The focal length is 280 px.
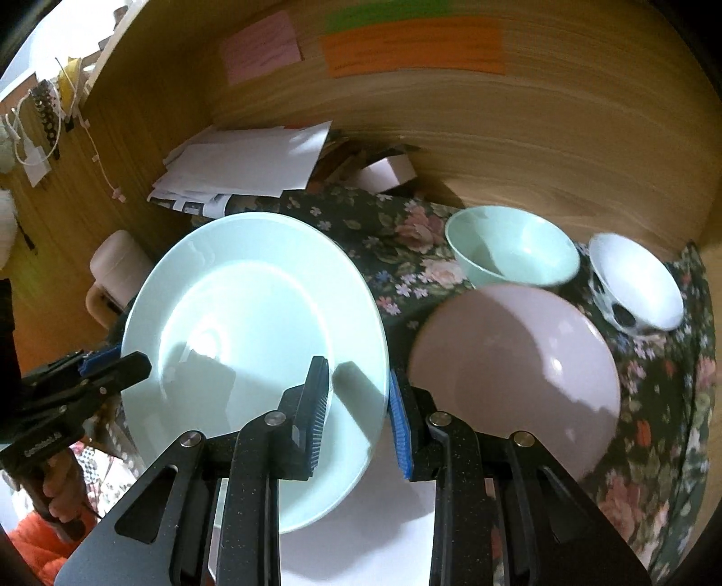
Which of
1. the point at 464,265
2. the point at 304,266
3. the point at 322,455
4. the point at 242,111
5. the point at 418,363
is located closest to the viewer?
the point at 322,455

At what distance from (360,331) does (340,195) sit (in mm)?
202

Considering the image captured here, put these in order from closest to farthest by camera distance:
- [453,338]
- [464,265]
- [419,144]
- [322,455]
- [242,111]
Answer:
[322,455], [453,338], [464,265], [419,144], [242,111]

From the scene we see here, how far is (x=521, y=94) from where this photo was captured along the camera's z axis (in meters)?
0.188

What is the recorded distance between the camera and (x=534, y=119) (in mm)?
202

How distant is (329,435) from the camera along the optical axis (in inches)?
4.48

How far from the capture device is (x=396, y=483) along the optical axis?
165 millimetres

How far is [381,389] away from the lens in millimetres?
107

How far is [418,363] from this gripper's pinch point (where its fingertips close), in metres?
0.063

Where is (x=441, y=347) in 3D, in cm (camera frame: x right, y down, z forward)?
(6.4, 3.6, 19.3)

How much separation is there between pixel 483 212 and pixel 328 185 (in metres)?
0.183

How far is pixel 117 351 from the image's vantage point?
146mm

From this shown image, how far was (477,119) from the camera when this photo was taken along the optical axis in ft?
0.781

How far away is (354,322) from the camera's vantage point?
122 millimetres

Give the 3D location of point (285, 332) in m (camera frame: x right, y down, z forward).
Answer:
(-0.034, 0.017, 0.135)

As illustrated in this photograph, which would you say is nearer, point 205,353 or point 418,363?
point 205,353

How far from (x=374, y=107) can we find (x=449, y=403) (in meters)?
0.327

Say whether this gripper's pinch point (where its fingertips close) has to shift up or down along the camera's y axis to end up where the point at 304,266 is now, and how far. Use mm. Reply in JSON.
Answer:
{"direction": "up", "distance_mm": 52}

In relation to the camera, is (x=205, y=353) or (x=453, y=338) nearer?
(x=205, y=353)

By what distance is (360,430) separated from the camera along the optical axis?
0.351ft

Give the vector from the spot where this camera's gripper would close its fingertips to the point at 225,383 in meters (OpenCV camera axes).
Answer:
(-0.071, 0.010, 0.006)

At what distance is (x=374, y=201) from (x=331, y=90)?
169 mm

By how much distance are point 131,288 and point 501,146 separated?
1.616ft

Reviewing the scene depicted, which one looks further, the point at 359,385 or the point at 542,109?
the point at 542,109

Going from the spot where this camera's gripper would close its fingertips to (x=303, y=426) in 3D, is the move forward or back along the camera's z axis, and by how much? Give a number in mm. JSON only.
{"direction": "back", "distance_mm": 55}

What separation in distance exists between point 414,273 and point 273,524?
27.3 centimetres

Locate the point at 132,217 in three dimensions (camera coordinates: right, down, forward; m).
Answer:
(-0.337, -0.124, 0.313)
